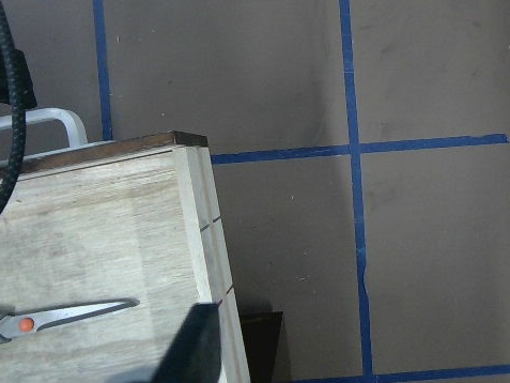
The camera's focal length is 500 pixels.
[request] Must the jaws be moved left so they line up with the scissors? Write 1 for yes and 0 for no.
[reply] 1
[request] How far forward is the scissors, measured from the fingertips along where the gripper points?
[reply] 7.6 inches.
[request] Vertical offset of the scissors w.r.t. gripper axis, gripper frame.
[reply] Down: 4.3 inches.
